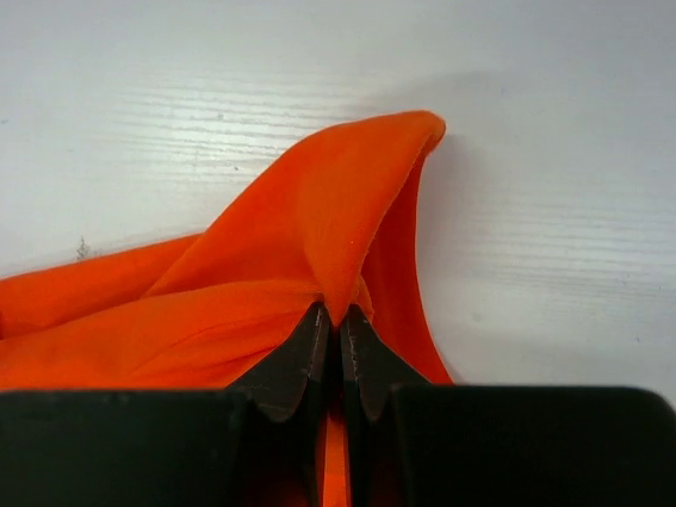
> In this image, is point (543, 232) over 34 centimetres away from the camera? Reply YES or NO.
NO
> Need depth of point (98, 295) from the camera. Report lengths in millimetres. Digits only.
243
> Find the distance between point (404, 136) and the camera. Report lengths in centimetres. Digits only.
18.4
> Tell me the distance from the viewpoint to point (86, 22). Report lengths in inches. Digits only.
9.5
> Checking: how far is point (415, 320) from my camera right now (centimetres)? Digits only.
21.2
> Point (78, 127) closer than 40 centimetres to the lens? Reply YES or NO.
YES
